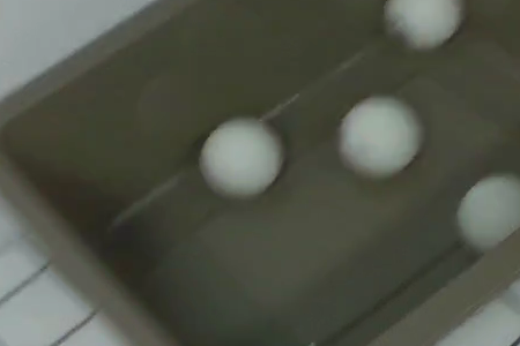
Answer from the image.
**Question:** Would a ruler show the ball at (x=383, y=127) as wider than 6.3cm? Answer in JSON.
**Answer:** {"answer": false}

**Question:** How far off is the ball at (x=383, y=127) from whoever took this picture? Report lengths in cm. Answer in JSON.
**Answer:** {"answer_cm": 46.5}

